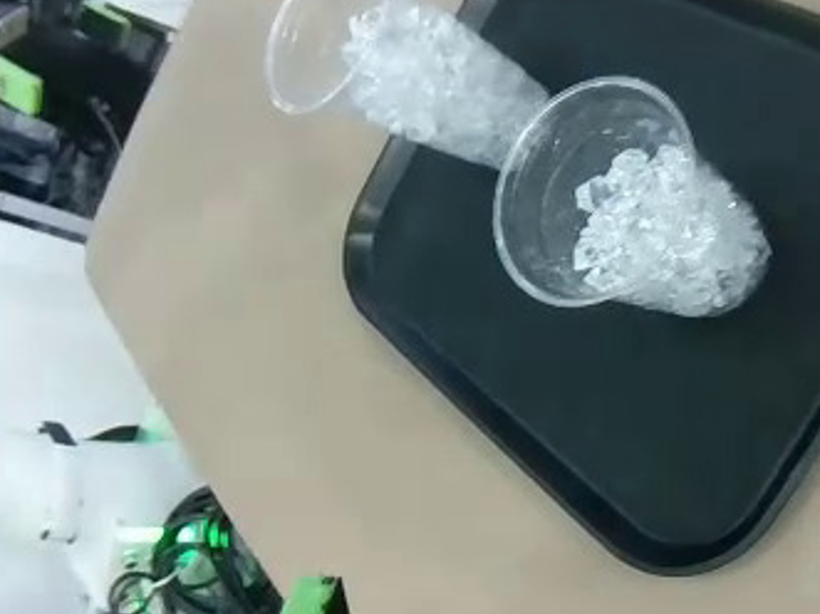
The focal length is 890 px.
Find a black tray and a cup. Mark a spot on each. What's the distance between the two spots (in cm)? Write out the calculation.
Black tray: pixel (672, 429), depth: about 41.0 cm
Cup: pixel (610, 206), depth: about 36.6 cm
Difference across the image: about 10.5 cm
Depth difference = 41.0 - 36.6 = 4.4 cm
Distance = sqrt(difference across the image^2 + depth difference^2) = sqrt(10.5^2 + 4.4^2) = 11.4 cm
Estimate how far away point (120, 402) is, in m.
1.811
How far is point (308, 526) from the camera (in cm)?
55.9
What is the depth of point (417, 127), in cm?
44.8
